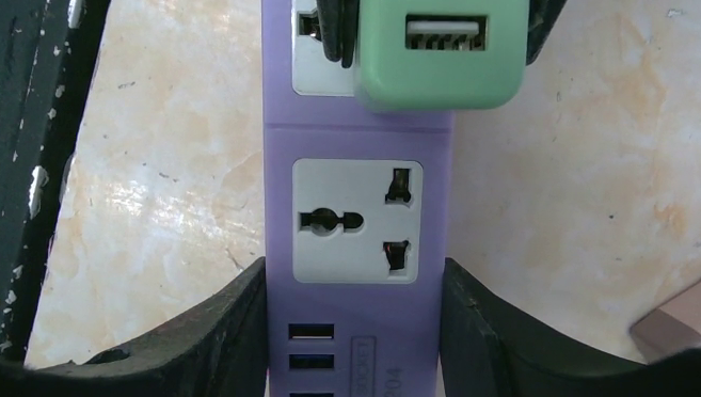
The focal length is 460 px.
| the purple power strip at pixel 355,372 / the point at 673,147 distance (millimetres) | 135 |
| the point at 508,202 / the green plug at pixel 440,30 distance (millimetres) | 107 |
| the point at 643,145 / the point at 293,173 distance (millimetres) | 126 |
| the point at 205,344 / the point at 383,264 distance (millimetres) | 52 |
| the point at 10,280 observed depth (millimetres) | 167 |
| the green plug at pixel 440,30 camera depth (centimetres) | 7 |
